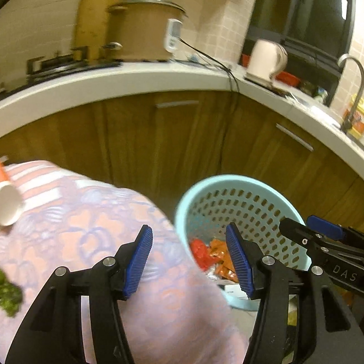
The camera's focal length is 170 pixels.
camera to the white kettle at (267, 59) distance pls
A: 96.7 cm
B: 60.1 cm

B

Give me the range from the camera to the pink patterned cloth at (100, 224).
A: 36.1 cm
B: 17.0 cm
C: 76.8 cm

B

distance from camera to the basket at (248, 196)?
A: 14.8 cm
B: 36.9 cm
C: 23.4 cm

B

From this vantage point, how far off is the white counter at (106, 81)?
A: 25.4 cm
B: 40.6 cm

A

So which is further, the surface at (131, 194) or the surface at (194, 99)?
A: the surface at (194, 99)
B: the surface at (131, 194)

A

distance camera the surface at (191, 125)
A: 380.6 cm
B: 101.6 cm
C: 196.6 cm
D: 52.5 cm

D

